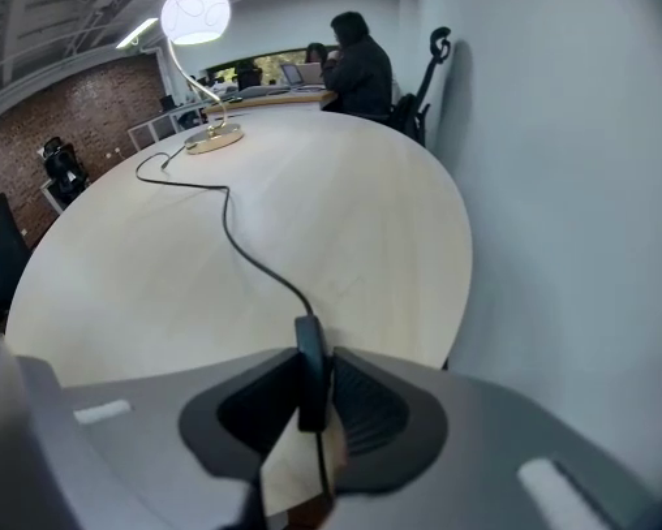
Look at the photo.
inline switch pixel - x=310, y=344
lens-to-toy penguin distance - Not visible
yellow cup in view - No
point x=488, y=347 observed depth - 0.47 meters
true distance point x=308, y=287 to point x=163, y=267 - 0.15 meters
